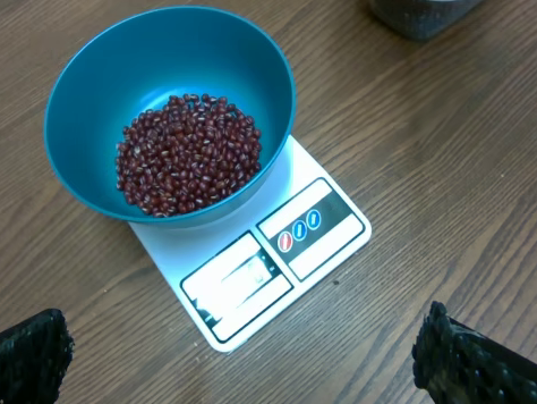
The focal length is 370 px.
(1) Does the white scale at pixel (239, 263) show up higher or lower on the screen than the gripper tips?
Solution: Higher.
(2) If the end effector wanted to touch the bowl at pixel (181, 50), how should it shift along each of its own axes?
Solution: Left: 0.055 metres; up: 0.050 metres; forward: 0.251 metres.
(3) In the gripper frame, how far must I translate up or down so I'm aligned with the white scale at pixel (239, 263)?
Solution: Down: 0.095 metres.
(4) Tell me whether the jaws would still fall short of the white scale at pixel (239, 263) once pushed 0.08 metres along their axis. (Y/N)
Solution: Y.
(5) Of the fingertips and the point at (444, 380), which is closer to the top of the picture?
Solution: The fingertips.
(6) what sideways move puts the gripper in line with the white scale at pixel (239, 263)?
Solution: Left: 0.007 metres.
